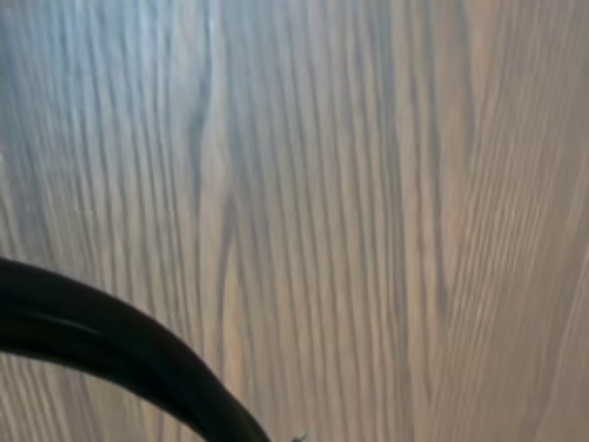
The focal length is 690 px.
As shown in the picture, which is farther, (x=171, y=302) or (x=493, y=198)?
(x=493, y=198)

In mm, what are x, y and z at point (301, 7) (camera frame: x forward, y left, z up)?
(256, -3, 79)

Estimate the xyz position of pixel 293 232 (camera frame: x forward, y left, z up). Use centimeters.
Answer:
(30.6, 0.1, -0.5)

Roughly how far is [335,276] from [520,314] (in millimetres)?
141

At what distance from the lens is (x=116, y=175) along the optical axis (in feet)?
0.848

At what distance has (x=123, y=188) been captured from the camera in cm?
26.2

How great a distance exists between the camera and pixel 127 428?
323 mm

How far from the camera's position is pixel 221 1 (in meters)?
0.243

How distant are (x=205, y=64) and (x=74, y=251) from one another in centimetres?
8.9

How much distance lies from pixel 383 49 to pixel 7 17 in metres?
0.141

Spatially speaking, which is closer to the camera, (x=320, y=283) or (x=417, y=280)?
(x=320, y=283)

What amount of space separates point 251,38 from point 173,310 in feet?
0.399

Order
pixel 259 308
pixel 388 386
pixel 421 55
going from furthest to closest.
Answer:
pixel 388 386 > pixel 259 308 > pixel 421 55

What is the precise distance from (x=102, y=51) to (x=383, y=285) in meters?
0.181

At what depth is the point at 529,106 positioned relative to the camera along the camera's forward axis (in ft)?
1.070

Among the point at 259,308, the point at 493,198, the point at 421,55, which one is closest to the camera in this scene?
the point at 421,55

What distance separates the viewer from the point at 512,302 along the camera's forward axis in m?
0.396

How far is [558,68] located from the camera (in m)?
0.322

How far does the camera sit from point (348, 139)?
29.3 cm

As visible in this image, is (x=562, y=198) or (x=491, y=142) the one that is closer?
(x=491, y=142)

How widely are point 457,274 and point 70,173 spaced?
0.685ft

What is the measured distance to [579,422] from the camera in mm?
503

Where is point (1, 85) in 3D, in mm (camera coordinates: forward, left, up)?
(226, 97, 45)
